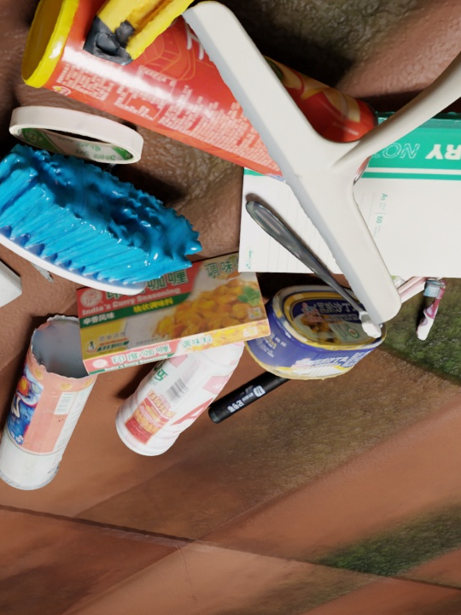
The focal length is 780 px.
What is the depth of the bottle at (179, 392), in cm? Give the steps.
Opposite edges: (243, 342), (137, 454)
Physical span parallel to the image plane ≈ 15.0 cm
Span in the image = sqrt((243 - 137)^2 + (454 - 342)^2) = 154 px
Depth = focal length * physical span / span in the image = 780 * 15.0 / 154 = 76.0 cm
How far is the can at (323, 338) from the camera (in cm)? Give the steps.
Opposite edges: (269, 302), (349, 370)
Physical span parallel to the image plane ≈ 9.6 cm
Span in the image = sqrt((349 - 269)^2 + (370 - 302)^2) = 105 px
Depth = focal length * physical span / span in the image = 780 * 9.6 / 105 = 71.3 cm
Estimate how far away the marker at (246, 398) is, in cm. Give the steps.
Opposite edges: (209, 417), (278, 376)
Physical span parallel to the image plane ≈ 8.7 cm
Span in the image = sqrt((278 - 209)^2 + (417 - 376)^2) = 80 px
Depth = focal length * physical span / span in the image = 780 * 8.7 / 80 = 84.8 cm
